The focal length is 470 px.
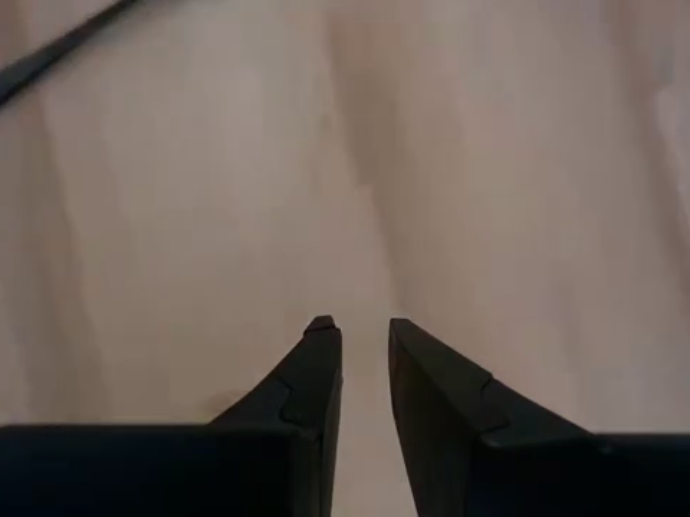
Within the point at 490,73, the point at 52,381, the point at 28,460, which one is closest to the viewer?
the point at 28,460

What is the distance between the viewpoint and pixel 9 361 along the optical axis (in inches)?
6.23

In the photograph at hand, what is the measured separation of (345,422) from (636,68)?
0.200 metres

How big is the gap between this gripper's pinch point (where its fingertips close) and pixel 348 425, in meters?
0.081

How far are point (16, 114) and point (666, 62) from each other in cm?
27.2

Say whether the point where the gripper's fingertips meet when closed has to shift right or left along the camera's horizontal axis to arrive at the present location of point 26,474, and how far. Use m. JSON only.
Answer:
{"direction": "left", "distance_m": 0.032}

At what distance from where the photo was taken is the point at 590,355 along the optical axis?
0.198 m

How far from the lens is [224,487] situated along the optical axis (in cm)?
3.6

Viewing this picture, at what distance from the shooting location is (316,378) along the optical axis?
73 mm

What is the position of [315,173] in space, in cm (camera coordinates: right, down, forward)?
(-1.2, -3.3, 18.2)

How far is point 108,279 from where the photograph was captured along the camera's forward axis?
166mm

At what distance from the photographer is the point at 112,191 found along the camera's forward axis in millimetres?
168

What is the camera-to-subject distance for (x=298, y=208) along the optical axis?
0.180 metres

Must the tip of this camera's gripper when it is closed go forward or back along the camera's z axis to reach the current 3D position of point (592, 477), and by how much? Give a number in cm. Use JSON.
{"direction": "back", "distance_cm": 7.0}

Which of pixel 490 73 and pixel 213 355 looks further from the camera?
pixel 490 73

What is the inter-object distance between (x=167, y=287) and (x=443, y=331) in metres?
0.108

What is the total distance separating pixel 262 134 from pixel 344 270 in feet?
0.202

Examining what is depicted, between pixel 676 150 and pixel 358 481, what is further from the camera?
pixel 676 150

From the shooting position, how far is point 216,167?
17.5cm

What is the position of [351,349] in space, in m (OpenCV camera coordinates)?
(0.002, 0.035, 0.180)

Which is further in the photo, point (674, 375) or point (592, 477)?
point (674, 375)

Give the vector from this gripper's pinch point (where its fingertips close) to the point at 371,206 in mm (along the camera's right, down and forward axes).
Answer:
(3, -41, 76)

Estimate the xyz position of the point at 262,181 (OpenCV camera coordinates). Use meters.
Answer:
(-0.032, -0.029, 0.178)

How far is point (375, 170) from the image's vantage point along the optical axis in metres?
0.186

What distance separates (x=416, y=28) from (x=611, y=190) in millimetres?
109

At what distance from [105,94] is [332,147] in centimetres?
8.7

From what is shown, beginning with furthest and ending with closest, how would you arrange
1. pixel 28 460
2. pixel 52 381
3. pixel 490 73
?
pixel 490 73 > pixel 52 381 > pixel 28 460
